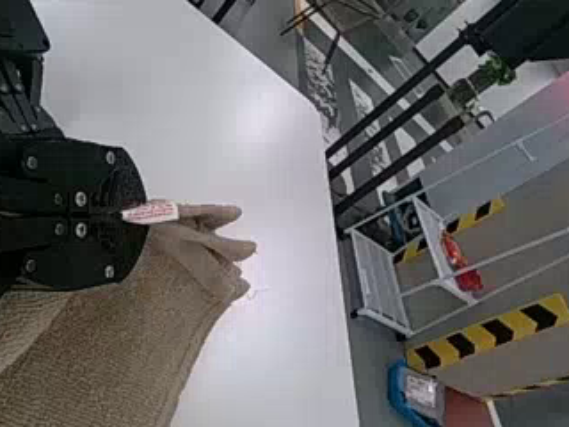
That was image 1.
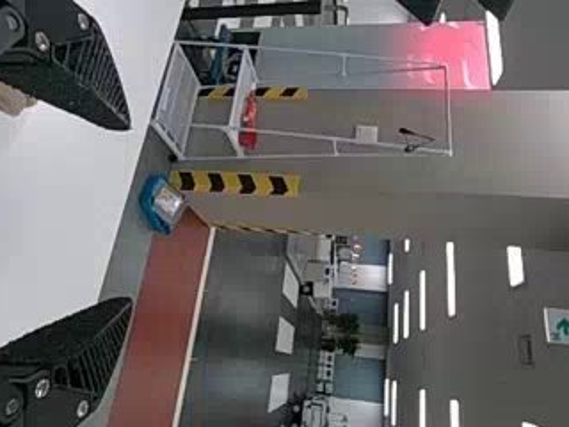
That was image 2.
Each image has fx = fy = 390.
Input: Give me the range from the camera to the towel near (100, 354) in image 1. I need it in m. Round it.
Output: 0.25
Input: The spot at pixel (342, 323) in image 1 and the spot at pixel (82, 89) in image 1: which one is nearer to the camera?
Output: spot at pixel (82, 89) in image 1
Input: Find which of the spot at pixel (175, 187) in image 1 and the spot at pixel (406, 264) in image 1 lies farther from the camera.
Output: spot at pixel (406, 264) in image 1
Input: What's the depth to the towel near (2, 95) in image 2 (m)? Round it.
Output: 0.30
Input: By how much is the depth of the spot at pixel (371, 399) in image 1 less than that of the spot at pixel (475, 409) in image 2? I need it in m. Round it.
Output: 2.92
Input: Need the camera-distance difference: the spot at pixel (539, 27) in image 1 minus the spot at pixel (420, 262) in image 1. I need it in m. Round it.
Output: -0.69
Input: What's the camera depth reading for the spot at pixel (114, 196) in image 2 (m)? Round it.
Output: 0.52
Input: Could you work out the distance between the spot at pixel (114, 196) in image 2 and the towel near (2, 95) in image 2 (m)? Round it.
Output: 0.23
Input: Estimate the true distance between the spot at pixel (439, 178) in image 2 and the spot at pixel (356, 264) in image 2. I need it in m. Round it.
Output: 12.25
